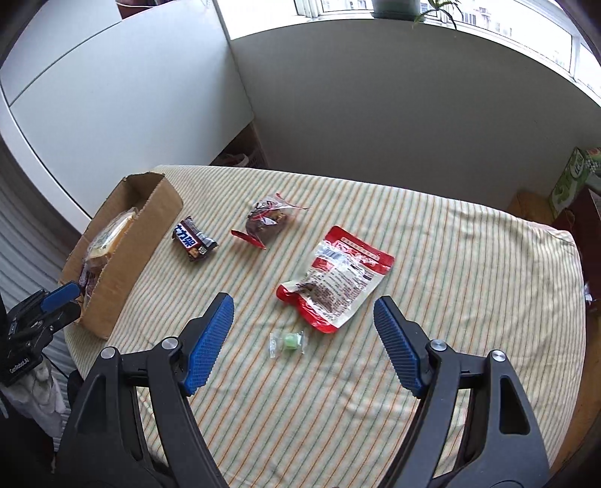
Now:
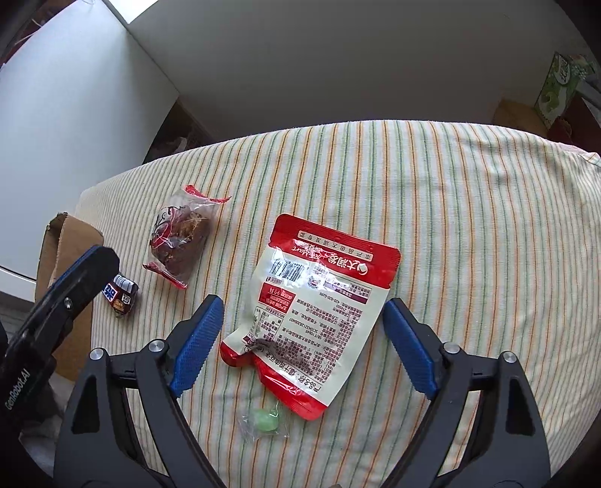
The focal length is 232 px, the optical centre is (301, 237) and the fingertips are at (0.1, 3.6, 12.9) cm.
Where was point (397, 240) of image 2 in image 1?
[394, 254]
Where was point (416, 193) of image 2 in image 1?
[411, 233]
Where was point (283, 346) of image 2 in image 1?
[320, 290]
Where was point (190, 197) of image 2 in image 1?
[279, 200]
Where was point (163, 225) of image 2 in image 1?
[264, 209]
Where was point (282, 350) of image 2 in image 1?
[319, 293]
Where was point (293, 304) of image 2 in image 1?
[332, 269]
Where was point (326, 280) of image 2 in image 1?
[351, 263]
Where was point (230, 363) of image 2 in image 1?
[281, 297]
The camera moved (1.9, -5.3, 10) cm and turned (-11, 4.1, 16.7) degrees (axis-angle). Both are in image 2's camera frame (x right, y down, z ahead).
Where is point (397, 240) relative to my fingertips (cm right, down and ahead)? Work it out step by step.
In image 1: (394, 254)
Lens distortion: small
Without the rotation = (394, 254) rotated by (11, -4.1, -16.7) degrees = (371, 185)
Shift in y = 185 - 240 = -55 px
Pixels from centre = 185 - 237 = -52 px
Depth = (focal length * move down - pixels from centre * move ahead) / shift = (232 * (-5.3) - (-52) * 10) / (-55) = (-1229.6 - (-520)) / (-55) = -709.6 / (-55) = 12.9 cm
Right of the camera ≈ 5.7 cm
Down from the camera ≈ 0.2 cm
From the fingertips = (right, down, depth) - fingertips = (5.7, 0.2, 12.9) - (0.1, 3.6, 12.9) = (5.6, -3.4, 0.0) cm
Is that point where the fingertips would close? no
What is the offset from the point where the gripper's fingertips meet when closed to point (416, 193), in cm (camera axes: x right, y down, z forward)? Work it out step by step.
In image 1: (411, 233)
Lens distortion: too large to triangulate
Depth ≈ 12.8 cm
Right of the camera ≈ 7.0 cm
Down from the camera ≈ -2.7 cm
From the fingertips = (right, down, depth) - fingertips = (7.0, -2.7, 12.8) - (0.1, 3.6, 12.9) = (6.9, -6.3, -0.1) cm
Is that point where the fingertips would close? no
